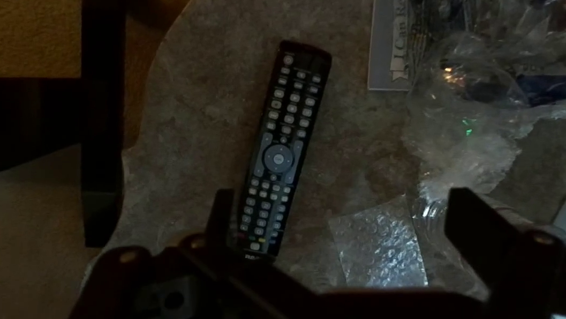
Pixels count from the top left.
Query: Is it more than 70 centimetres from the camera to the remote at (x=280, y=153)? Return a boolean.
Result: false
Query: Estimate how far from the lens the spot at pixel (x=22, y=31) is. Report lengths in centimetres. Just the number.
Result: 85.3
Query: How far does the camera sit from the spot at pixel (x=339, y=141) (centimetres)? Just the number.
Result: 38.5
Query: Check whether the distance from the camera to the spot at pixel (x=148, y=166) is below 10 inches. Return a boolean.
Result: false
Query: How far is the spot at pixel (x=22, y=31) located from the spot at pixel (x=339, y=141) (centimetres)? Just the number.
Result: 83.5
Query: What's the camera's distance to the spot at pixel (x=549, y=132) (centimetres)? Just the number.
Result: 40.6
